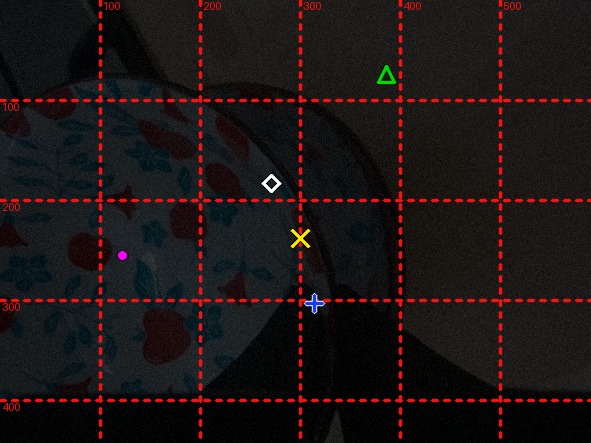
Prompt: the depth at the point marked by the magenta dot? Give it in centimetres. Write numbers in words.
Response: Fifteen centimetres

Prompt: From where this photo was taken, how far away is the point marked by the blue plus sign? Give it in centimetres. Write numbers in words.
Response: Nine centimetres

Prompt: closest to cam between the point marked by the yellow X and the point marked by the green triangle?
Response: The point marked by the yellow X

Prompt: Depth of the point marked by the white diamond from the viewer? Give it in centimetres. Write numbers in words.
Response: Nine centimetres

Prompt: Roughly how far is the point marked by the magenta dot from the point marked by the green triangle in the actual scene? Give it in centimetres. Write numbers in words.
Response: Thirteen centimetres

